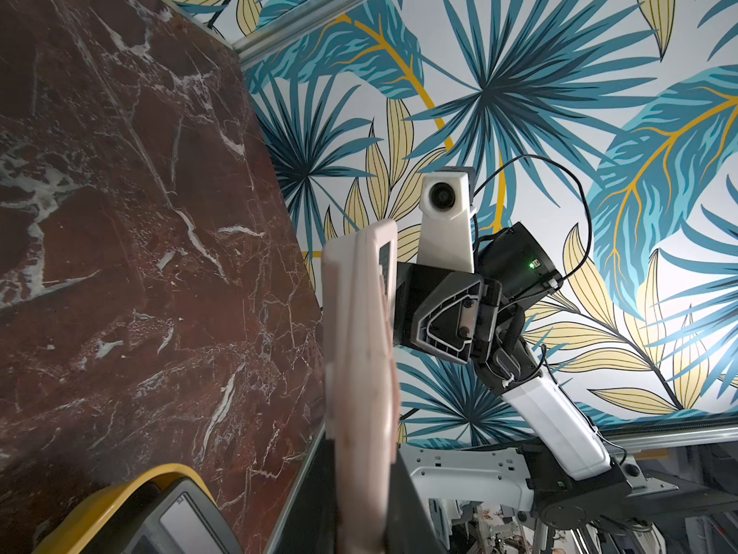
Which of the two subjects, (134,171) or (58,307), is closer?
(58,307)

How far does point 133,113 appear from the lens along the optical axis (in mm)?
354

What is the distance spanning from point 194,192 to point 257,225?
0.466 ft

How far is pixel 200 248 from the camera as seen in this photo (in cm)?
40.8

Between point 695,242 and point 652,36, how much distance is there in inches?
14.16

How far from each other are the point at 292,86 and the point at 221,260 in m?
0.455

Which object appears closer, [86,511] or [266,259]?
[86,511]

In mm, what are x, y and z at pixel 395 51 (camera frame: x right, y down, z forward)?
(54, -434, 638)

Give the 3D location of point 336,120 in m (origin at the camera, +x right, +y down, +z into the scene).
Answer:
(-0.073, -0.327, 0.688)

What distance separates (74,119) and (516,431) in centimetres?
96.3

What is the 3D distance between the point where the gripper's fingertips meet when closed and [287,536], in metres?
0.038

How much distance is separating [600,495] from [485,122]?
602 millimetres

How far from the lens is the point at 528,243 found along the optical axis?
30.1 cm

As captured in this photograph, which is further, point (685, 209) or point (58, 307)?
point (685, 209)

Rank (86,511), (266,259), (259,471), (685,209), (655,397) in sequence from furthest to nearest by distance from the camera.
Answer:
(655,397) → (685,209) → (266,259) → (259,471) → (86,511)

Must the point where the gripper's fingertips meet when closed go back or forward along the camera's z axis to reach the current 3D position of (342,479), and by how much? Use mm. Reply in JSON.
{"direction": "back", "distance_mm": 34}

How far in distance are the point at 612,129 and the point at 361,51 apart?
509 mm

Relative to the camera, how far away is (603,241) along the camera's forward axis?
64.6cm

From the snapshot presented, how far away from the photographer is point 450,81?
0.633m

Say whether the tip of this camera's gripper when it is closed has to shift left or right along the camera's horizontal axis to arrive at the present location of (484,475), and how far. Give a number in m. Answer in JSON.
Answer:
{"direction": "right", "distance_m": 0.170}

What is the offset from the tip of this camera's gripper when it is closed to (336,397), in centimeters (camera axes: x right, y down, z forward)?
(-0.3, -2.7, -3.1)

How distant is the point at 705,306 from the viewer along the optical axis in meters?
0.642

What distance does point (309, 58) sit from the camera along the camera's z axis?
26.40 inches

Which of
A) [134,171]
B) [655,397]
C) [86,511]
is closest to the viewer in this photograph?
[86,511]

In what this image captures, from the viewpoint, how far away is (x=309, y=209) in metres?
0.746

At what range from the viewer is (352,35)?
0.646m

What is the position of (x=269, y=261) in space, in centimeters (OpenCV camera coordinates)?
(-18.4, -2.6, 56.5)
